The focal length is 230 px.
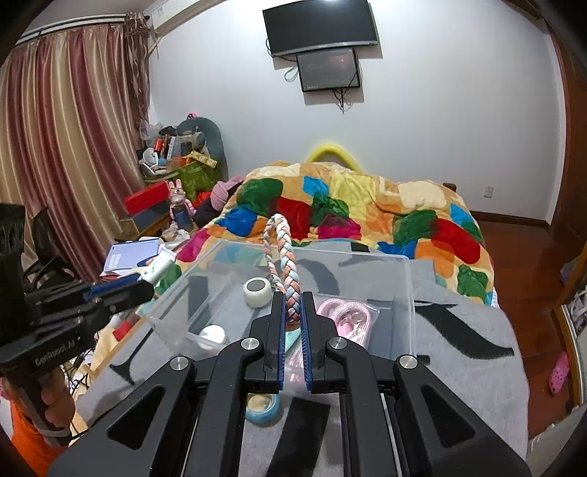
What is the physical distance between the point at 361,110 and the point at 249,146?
911 millimetres

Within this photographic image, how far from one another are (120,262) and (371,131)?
5.382ft

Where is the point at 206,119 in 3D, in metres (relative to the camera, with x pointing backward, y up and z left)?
(-1.582, 1.017, 0.674)

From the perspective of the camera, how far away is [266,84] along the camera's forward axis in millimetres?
1362

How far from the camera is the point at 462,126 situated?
1074 mm

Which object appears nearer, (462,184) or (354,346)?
(354,346)

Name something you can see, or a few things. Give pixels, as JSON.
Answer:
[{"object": "grey blanket", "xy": [469, 385]}]

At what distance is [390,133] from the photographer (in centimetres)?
132.0

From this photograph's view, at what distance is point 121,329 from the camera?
0.41 metres

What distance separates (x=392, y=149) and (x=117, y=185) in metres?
2.11

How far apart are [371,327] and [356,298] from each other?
0.07 metres

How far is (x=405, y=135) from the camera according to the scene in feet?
4.23

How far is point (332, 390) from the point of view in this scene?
0.07 m

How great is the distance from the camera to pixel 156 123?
1731 mm

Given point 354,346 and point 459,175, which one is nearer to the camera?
point 354,346

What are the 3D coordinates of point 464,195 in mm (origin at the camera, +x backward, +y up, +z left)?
(-1348, 372, -1372)

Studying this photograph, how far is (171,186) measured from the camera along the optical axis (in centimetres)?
110.0

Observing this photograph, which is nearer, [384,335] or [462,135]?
[384,335]
